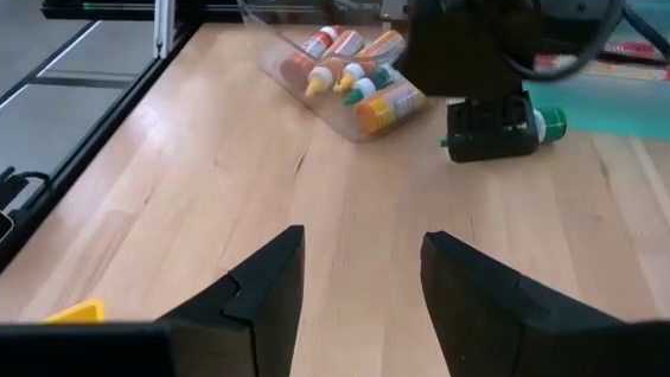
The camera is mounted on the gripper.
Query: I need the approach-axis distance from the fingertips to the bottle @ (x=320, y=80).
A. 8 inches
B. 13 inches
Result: B
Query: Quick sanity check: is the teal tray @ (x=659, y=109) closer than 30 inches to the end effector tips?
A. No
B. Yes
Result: B
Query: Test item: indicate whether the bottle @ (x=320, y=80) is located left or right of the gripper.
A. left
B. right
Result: A
